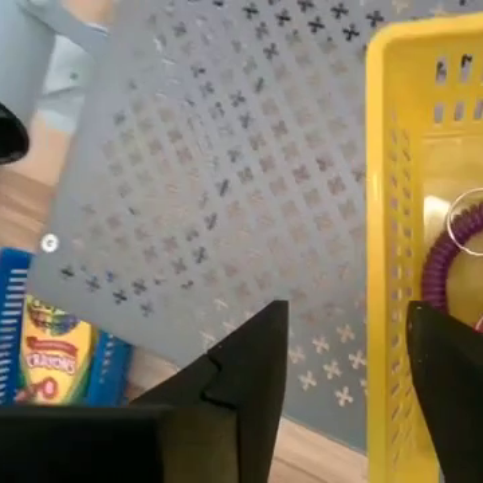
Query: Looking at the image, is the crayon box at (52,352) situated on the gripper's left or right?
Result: Left
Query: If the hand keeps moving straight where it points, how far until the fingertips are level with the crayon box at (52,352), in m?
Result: 0.200 metres
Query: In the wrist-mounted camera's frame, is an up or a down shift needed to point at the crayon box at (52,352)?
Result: Down
